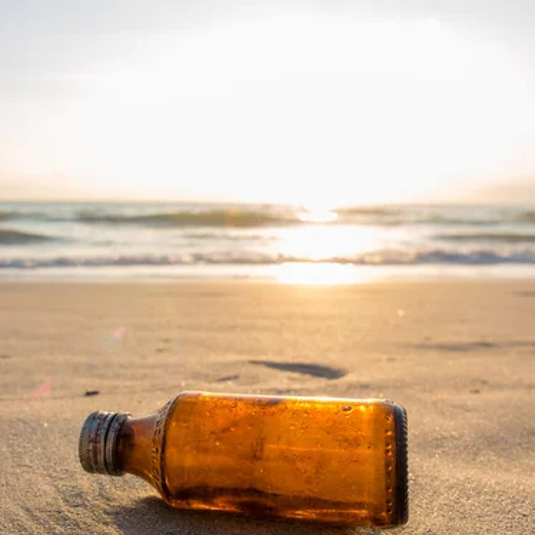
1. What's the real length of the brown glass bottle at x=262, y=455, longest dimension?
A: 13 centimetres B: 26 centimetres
A
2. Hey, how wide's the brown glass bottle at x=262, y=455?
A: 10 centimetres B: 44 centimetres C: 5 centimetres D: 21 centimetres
C
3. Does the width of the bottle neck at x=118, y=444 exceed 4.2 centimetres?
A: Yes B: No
B
